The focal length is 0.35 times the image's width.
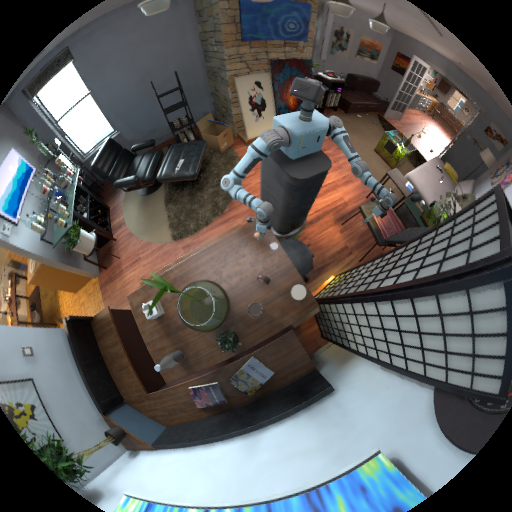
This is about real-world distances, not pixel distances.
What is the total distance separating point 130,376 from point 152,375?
0.297m

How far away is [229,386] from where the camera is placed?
3.634ft

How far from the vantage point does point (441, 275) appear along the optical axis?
0.294 meters

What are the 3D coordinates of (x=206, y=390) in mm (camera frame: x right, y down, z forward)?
(-381, 1035, 1070)

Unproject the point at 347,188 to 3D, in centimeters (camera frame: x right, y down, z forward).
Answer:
(121.1, -89.3, 204.2)

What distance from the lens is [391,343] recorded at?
0.545 m

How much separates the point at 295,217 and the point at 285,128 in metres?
0.754

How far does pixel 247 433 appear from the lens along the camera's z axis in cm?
73.9

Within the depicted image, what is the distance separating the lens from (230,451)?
585mm

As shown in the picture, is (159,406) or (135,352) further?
(135,352)

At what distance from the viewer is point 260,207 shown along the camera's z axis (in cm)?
76.6

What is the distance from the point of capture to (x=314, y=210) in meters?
1.953

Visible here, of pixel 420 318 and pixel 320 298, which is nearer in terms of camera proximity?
pixel 420 318

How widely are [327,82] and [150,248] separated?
12.719 feet

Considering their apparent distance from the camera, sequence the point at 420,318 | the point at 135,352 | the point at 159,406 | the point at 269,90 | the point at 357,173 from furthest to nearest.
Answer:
the point at 269,90 > the point at 135,352 > the point at 159,406 > the point at 357,173 > the point at 420,318

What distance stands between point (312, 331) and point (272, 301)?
920mm

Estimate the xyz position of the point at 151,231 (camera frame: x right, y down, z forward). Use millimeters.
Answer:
(-1282, -301, 1928)

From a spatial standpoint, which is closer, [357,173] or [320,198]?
[357,173]

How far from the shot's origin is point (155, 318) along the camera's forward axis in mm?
961

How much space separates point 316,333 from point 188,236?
66.89 inches

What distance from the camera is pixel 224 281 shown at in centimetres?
101.9

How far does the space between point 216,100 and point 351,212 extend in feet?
8.671

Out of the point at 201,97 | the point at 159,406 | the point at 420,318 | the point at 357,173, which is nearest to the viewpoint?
the point at 420,318
